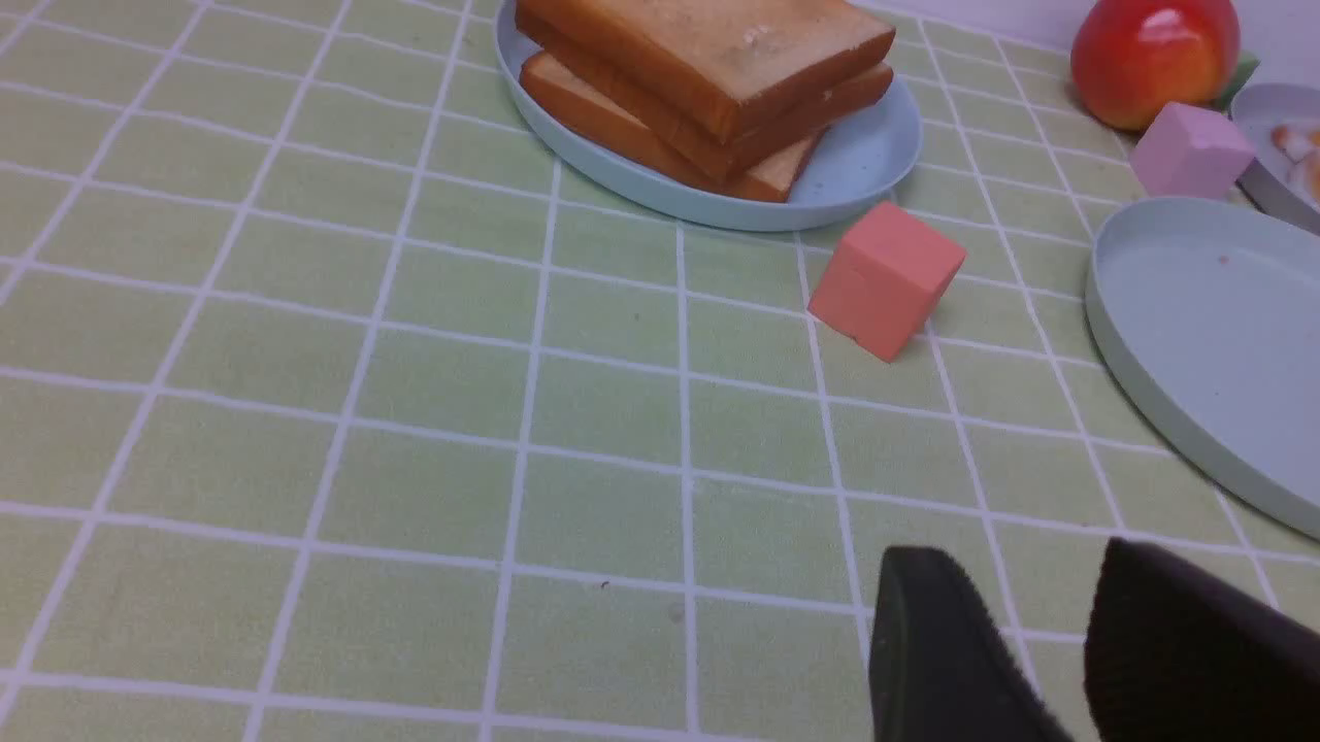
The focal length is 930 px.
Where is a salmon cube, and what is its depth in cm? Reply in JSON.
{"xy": [885, 277], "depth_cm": 32.1}
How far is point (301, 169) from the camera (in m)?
0.333
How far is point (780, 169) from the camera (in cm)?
36.3
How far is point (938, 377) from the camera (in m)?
0.345
